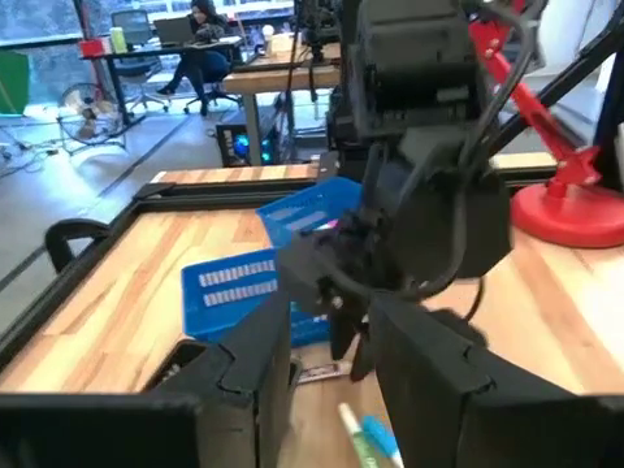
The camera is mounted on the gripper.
(1) Along the optical axis, what's the offset from pixel (316, 267) to pixel (161, 74) (cm)? Just the number.
Solution: 447.4
(2) What is the depth value of pixel (50, 85) (cm)? Just the number.
Solution: 452.5
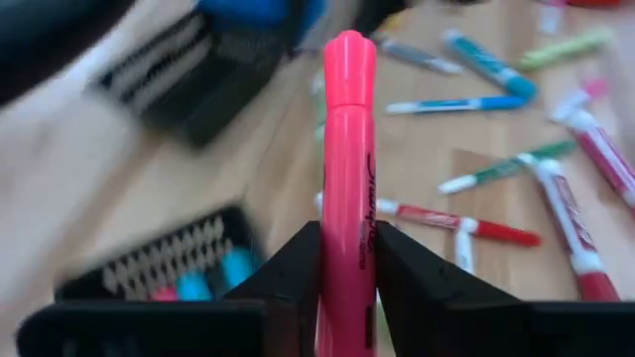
(3) Along the optical axis, what's the offset from pixel (312, 206) to pixel (591, 85) (cm)? Just the number.
Solution: 6.8
(4) What is the depth value of pixel (275, 96) (cm)? Just the number.
Solution: 32.7
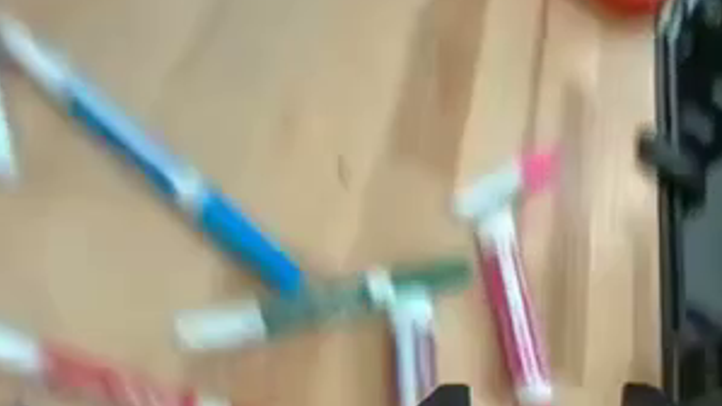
(5) Along the optical axis, what's the offset from pixel (653, 404) to pixel (447, 322) (cm)? Just the number.
Solution: 24.5
(6) What is the depth value of pixel (286, 30) (cm)? Just the number.
Solution: 38.0
